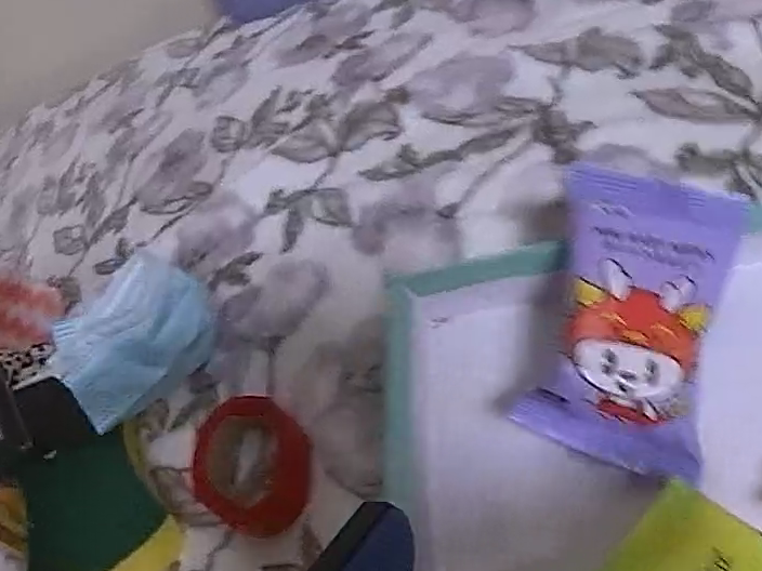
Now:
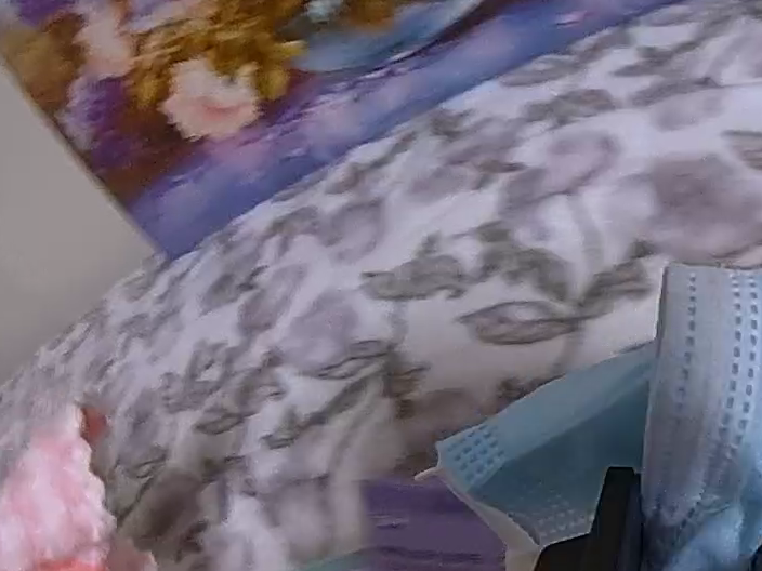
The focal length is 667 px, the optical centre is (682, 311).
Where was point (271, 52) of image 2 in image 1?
out of view
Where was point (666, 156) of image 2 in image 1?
out of view
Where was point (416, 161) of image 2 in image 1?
out of view
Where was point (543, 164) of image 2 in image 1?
out of view
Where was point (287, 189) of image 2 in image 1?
out of view
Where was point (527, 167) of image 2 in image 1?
out of view
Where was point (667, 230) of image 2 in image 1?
out of view
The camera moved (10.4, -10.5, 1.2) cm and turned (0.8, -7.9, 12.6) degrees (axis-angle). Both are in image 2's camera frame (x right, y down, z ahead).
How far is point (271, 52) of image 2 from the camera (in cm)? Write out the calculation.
Same point in image 1: out of view, so can't triangulate
Depth by eye ≈ 36.0 cm
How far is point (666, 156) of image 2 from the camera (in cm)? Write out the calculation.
Same point in image 1: out of view, so can't triangulate
Depth by eye ≈ 32.4 cm
